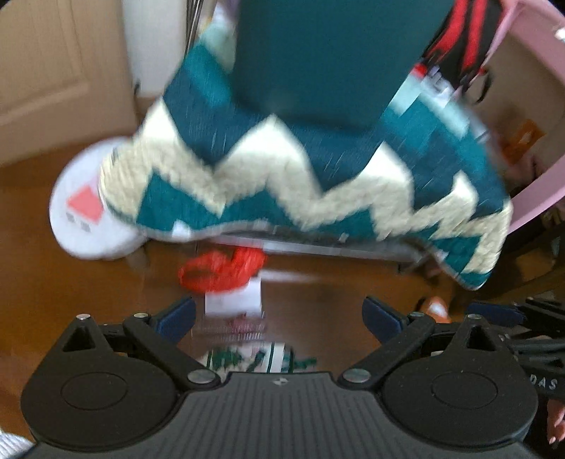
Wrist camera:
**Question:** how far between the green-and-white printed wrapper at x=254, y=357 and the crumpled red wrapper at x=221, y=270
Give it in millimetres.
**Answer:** 208

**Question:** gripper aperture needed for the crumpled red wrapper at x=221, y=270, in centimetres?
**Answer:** 9.6

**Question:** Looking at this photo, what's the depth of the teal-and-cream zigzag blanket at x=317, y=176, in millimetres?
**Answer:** 310

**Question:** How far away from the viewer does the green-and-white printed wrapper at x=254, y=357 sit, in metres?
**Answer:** 0.509

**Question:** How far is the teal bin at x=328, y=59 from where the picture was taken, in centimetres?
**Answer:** 21.8

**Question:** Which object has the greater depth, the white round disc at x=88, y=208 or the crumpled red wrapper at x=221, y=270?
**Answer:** crumpled red wrapper

